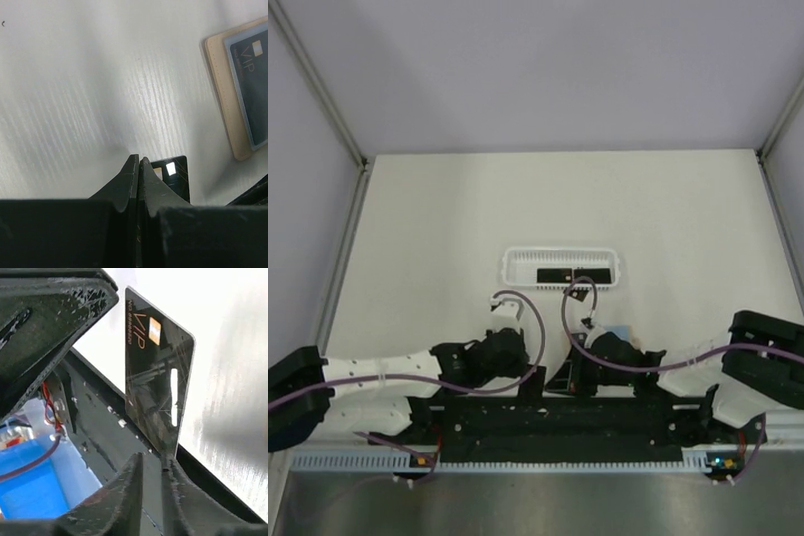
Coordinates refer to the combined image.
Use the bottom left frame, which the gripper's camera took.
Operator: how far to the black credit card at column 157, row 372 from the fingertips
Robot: 1.7 in.
